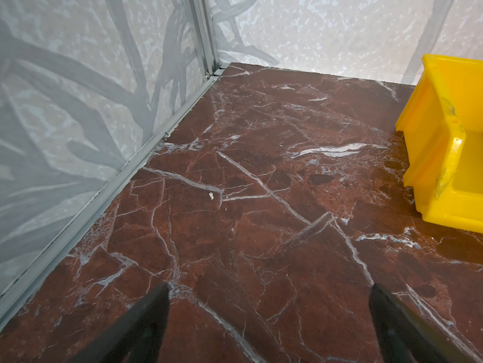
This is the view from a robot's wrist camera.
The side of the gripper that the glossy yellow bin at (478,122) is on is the right.
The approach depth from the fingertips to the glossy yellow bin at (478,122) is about twenty centimetres.
